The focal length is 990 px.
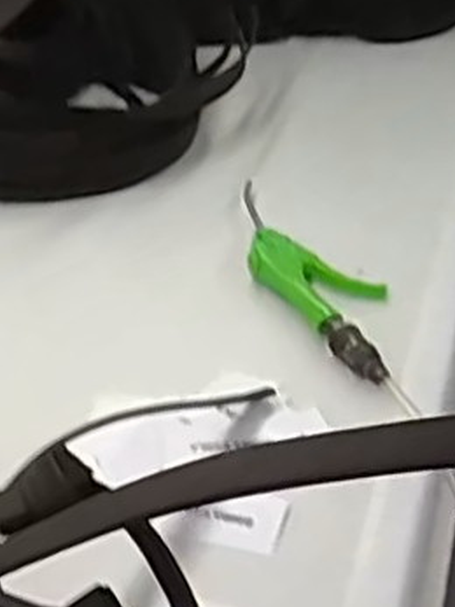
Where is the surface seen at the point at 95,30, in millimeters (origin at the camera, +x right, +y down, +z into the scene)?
(-131, -270, 1002)

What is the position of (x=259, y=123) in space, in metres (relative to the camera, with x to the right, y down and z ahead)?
(0.033, -0.180, 1.002)

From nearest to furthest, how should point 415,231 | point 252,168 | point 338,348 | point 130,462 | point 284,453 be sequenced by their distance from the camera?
point 284,453
point 130,462
point 338,348
point 415,231
point 252,168

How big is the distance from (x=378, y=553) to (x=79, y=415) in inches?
9.08

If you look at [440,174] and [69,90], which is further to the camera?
[69,90]

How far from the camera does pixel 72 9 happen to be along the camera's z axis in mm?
1001

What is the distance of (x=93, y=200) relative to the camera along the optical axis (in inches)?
35.79

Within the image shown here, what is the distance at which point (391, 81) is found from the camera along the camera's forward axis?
97.3 cm

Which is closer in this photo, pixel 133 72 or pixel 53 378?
pixel 53 378

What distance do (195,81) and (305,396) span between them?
44.0 centimetres

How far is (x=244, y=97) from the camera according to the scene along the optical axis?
3.466 ft

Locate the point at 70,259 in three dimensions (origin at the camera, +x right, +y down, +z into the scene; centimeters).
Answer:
(-12.9, -3.6, 81.9)

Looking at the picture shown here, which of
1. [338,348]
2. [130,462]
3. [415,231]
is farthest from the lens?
[415,231]

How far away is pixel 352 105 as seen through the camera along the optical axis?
3.161ft

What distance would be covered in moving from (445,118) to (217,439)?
425mm

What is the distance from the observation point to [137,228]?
2.824 ft

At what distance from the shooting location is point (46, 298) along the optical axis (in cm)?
78.0

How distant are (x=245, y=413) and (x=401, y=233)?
0.27 m

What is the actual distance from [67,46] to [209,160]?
19.5 centimetres

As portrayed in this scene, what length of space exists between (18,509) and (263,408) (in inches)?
12.58

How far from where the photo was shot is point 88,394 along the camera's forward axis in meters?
0.68

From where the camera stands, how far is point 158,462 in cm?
61.5

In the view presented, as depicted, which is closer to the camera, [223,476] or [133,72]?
[223,476]
